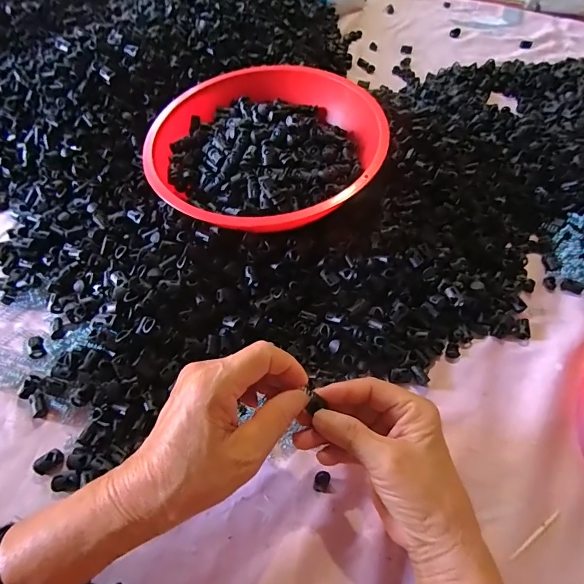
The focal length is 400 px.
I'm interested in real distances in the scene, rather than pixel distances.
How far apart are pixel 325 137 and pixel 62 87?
12.80 inches

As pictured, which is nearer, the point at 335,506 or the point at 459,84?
the point at 335,506

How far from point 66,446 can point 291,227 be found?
27.0 centimetres

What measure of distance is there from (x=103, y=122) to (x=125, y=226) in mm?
161

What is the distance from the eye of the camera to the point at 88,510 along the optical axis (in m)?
0.22

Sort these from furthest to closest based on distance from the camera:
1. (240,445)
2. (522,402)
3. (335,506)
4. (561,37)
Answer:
1. (561,37)
2. (522,402)
3. (335,506)
4. (240,445)

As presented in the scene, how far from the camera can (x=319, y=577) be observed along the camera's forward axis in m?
0.28

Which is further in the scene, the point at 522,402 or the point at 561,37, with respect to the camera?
the point at 561,37

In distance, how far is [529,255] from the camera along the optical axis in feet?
1.50

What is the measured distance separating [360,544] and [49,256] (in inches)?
15.46

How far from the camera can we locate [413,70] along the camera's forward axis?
0.68m

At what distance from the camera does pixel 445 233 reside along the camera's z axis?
0.43 meters

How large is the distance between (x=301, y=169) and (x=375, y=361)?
205mm

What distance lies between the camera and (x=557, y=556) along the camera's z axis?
0.29 meters

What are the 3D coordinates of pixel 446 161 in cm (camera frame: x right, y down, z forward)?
(17.2, -14.6, 44.6)

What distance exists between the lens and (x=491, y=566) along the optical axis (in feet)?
0.79

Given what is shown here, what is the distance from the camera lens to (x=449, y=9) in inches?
32.54

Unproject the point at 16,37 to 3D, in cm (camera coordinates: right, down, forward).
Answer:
(-38.1, -35.2, 55.0)

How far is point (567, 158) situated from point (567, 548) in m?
0.41

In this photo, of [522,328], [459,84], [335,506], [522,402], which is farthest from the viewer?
[459,84]

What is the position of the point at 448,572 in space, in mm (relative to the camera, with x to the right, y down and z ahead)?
(93, 167, 237)

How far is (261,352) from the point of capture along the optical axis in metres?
0.25
